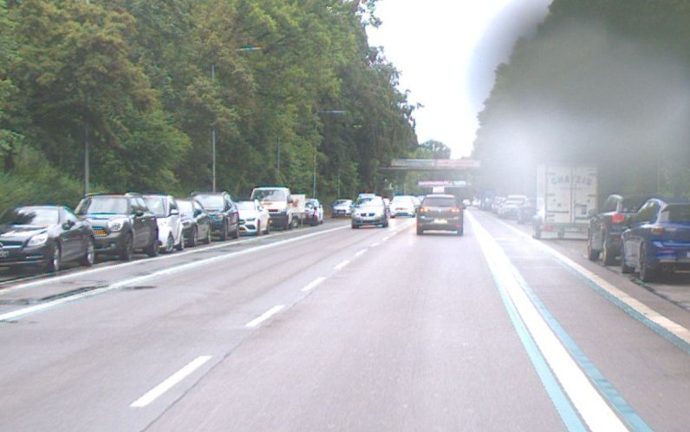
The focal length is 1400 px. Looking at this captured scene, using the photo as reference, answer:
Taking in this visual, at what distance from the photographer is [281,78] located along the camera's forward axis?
2884 inches

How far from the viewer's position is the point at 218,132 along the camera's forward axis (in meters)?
63.9

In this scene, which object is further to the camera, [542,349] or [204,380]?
[542,349]

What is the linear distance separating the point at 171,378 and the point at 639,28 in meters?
32.6

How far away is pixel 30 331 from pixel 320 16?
62890mm

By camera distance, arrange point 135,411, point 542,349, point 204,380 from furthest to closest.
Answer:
point 542,349 → point 204,380 → point 135,411

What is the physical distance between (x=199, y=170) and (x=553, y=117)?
786 inches

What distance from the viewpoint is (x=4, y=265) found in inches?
1107

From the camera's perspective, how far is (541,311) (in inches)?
694

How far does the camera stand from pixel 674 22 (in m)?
41.8

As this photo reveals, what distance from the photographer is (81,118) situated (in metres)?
45.8

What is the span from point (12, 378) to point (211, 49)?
53.0 meters

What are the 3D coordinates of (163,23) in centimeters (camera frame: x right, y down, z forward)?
(-813, -824, 6359)

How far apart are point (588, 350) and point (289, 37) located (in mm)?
67336

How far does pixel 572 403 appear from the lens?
32.8 feet

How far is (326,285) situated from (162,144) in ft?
97.2

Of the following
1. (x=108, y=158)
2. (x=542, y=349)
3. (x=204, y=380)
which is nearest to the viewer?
(x=204, y=380)

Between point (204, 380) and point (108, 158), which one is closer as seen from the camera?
point (204, 380)

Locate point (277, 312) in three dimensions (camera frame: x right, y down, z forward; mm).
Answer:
(-826, 1142, 17539)

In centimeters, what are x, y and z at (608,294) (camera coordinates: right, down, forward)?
(389, 111, 2049)

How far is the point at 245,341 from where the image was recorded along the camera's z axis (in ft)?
46.7

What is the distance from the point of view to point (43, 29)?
41718 millimetres

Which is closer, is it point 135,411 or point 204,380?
point 135,411
